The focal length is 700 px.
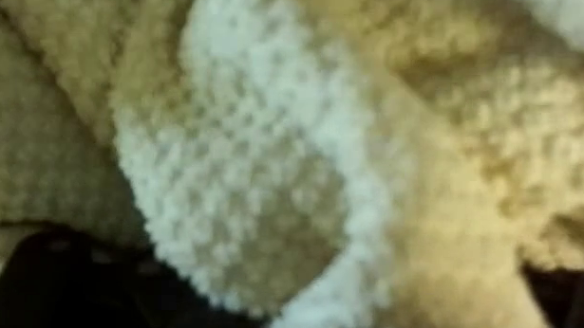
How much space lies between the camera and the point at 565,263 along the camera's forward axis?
0.112m

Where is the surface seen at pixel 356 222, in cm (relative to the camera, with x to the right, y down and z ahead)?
(0.8, 0.8, 9.3)

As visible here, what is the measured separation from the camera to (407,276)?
3.53 inches

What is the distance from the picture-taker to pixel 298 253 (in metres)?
0.100

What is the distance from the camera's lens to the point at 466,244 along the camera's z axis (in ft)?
0.312

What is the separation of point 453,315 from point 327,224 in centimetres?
1.9

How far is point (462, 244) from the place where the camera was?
9.5 cm

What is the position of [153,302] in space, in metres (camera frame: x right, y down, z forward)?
(-0.022, 0.022, 0.108)

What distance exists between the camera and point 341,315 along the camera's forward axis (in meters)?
0.089

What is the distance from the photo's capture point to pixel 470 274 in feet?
0.309

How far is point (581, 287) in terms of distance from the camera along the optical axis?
0.366ft

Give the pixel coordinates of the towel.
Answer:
(26, 30)
